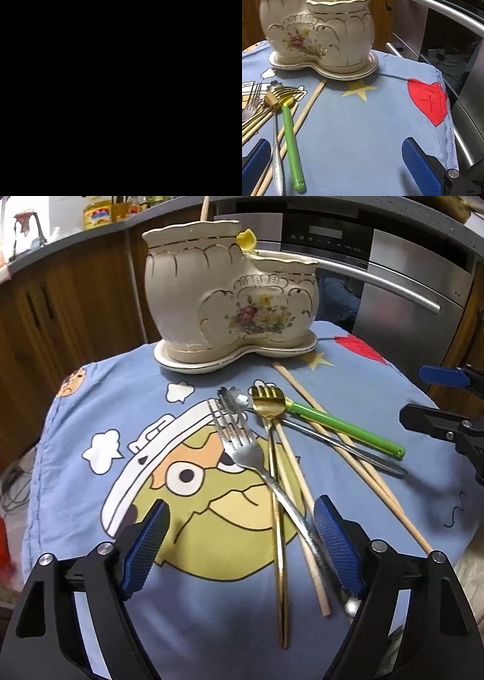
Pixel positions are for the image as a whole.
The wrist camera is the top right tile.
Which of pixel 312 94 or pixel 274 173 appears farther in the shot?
pixel 312 94

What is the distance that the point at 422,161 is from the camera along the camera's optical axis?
0.290 ft

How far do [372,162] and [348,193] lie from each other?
37mm

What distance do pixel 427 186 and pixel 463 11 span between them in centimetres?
33.7

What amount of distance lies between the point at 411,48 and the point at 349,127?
418mm

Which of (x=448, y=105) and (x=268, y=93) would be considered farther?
(x=448, y=105)

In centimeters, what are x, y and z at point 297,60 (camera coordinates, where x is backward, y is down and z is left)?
(-23.0, -5.9, 9.9)

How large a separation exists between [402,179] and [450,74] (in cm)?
32.2

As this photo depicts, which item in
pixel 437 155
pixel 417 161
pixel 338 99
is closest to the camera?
pixel 417 161

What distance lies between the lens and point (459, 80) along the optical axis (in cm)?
33.5

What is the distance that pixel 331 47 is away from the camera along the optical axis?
18.3cm

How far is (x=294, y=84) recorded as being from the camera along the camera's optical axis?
0.23m

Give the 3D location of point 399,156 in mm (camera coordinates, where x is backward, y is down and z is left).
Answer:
(-155, 58, -38)

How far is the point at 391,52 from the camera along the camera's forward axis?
557mm

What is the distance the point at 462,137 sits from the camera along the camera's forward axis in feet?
1.06

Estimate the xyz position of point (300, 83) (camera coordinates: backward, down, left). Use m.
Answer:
(-0.234, -0.022, 0.093)

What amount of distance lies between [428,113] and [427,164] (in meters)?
0.12

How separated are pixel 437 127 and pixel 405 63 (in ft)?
0.44

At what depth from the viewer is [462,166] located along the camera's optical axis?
26.9 cm

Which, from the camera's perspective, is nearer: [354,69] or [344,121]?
[344,121]

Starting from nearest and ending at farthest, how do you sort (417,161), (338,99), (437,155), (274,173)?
(417,161) < (274,173) < (437,155) < (338,99)

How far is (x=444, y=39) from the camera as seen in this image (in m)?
0.35

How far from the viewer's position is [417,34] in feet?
1.49
